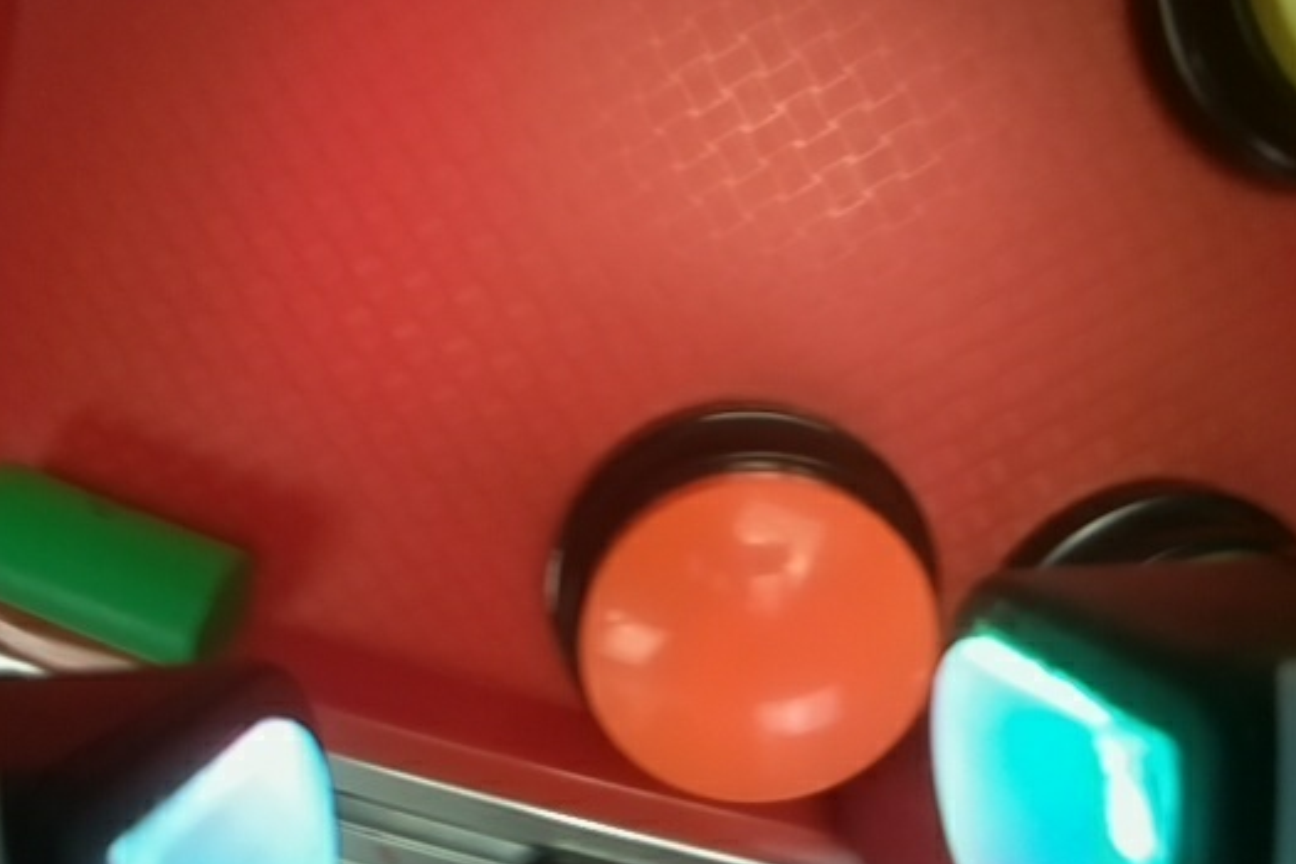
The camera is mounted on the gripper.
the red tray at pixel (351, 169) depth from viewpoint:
0.172 m
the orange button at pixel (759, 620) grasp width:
0.070 m
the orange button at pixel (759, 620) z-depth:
0.158 m
